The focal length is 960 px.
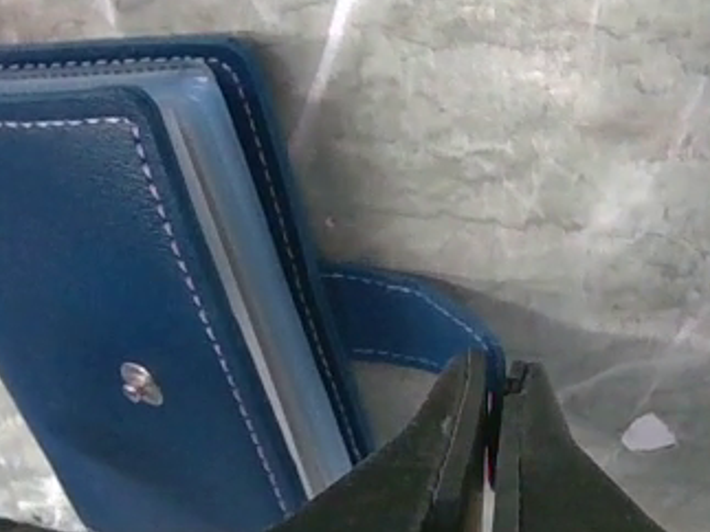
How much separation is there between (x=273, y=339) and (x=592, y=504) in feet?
0.282

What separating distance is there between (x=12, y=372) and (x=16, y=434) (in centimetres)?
5.2

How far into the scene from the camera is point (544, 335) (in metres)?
0.166

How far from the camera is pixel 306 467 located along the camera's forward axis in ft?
0.572

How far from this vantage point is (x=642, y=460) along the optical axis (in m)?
0.173

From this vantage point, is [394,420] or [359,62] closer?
[359,62]

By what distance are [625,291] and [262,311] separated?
6.0 cm

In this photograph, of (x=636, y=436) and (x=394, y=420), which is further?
(x=394, y=420)

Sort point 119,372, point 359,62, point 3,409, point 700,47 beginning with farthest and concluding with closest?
point 3,409, point 119,372, point 359,62, point 700,47

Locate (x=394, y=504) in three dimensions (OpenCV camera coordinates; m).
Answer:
(0.004, 0.022, 0.088)

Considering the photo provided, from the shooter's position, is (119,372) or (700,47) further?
(119,372)

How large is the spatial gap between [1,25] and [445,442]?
115 millimetres

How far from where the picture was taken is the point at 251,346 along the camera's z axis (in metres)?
0.160

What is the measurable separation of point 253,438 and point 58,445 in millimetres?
53

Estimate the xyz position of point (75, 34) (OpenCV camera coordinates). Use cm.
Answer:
(-4.5, -3.9, 16.9)

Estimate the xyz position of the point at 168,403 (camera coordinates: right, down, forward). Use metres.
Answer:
(-0.032, 0.024, 0.177)

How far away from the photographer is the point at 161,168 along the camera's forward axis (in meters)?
0.142

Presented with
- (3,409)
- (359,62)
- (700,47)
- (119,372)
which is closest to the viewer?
(700,47)

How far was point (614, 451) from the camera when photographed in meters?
0.175

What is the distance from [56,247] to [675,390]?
10.6 centimetres

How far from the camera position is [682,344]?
15.5 centimetres

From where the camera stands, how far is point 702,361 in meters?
0.156

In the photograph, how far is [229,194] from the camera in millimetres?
150
